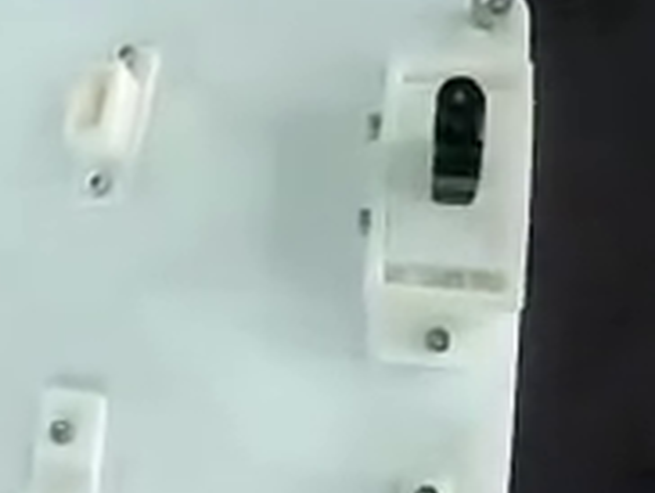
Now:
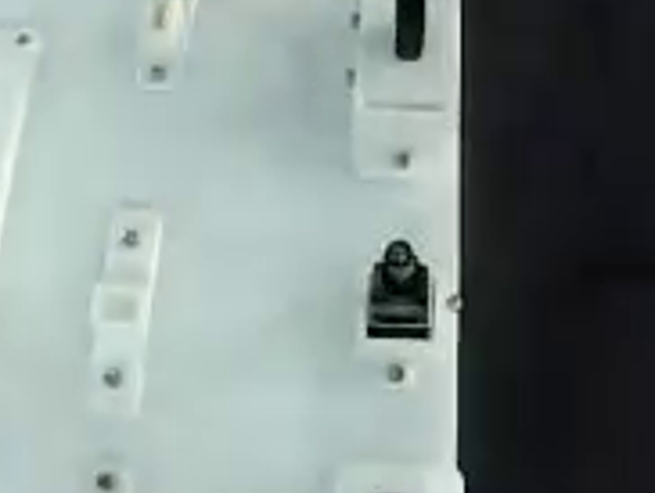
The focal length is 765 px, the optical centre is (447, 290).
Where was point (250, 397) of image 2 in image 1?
out of view
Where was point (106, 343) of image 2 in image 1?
out of view
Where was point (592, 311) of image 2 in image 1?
out of view
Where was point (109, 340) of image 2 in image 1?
out of view
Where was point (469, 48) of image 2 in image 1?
[538, 148]
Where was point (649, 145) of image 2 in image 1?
out of view
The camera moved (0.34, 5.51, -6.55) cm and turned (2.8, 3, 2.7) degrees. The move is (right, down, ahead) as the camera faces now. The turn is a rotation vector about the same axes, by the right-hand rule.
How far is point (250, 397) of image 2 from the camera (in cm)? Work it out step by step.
In image 1: out of view, so can't triangulate
Estimated depth ~ 20.1 cm
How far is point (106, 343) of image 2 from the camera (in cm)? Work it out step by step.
In image 1: out of view, so can't triangulate
Estimated depth ~ 19.7 cm
